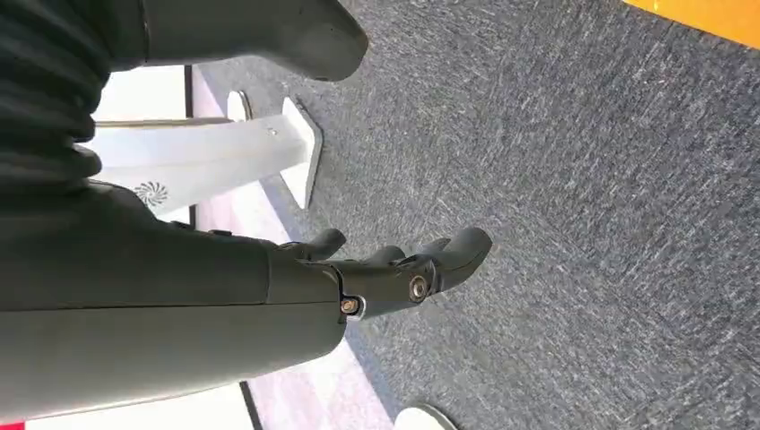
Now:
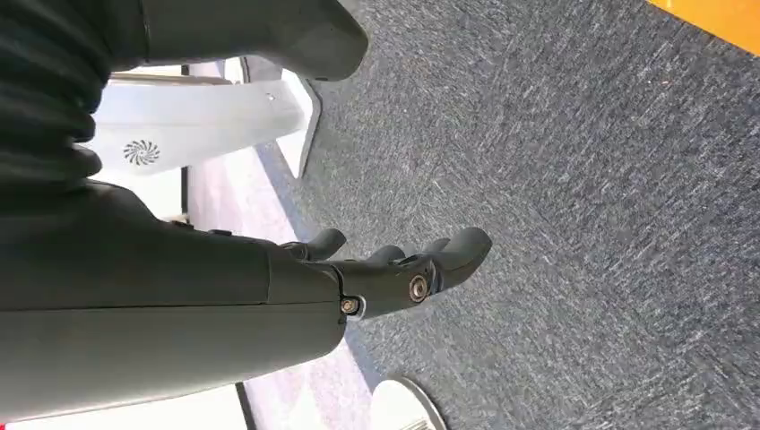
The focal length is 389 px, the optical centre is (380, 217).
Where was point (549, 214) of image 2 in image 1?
[559, 222]
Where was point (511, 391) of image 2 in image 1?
[538, 409]
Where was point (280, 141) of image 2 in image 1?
[284, 173]
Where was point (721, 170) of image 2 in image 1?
[729, 162]
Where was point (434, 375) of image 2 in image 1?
[456, 399]
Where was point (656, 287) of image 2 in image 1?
[678, 287]
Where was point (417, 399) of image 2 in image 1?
[440, 425]
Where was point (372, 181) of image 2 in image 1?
[378, 205]
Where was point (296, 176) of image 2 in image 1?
[302, 206]
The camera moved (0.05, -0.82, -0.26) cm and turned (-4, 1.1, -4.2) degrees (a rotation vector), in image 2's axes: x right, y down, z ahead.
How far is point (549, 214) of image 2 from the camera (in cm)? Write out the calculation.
In image 1: (559, 222)
Lens distortion: small
Corrected for the turn = (559, 222) rotated by (4, -1.1, 4.2) degrees = (550, 208)
Parallax in y = 208 - 214 = -6 px, too small to triangulate
Depth by eye ≈ 54.4 cm
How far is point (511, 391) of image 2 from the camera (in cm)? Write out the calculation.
In image 1: (538, 409)
Lens distortion: small
Corrected for the turn = (538, 409) rotated by (4, -1.1, 4.2) degrees = (512, 385)
Parallax in y = 385 - 391 = -6 px, too small to triangulate
Depth by eye ≈ 64.6 cm
